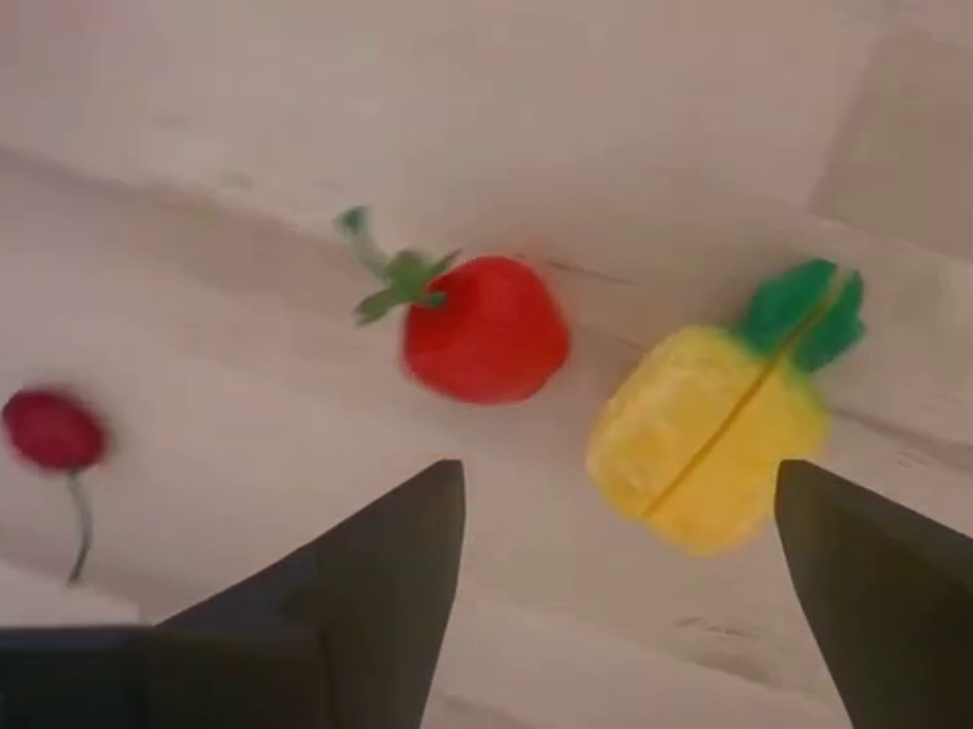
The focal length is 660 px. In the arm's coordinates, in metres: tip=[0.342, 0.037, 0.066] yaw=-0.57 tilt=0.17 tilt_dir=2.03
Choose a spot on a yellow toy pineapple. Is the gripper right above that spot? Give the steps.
Yellow toy pineapple: at (716, 412)
Spot straight below the gripper: (640, 400)
Gap right in the image ≈ 0.016 m
Gap up in the image ≈ -0.001 m
Image right, in the arm's axes = (cos(yaw), sin(yaw)) = (cos(-0.57), sin(-0.57)) = (0.842, -0.540)
Image up, in the arm's axes = (-sin(yaw), cos(yaw)) = (0.540, 0.842)
Move = gap right * image right + gap up * image up = 0.016 * (0.842, -0.540) + (-0.001) * (0.540, 0.842) = (0.013, -0.009) m
Goal = tip + move = (0.342, 0.037) + (0.013, -0.009) = (0.355, 0.028) m
Length of the move = sqrt(0.013^2 + (-0.009)^2) = 0.016 m
Lined up (within 0.02 m)? 0.016 < 0.02, so yes
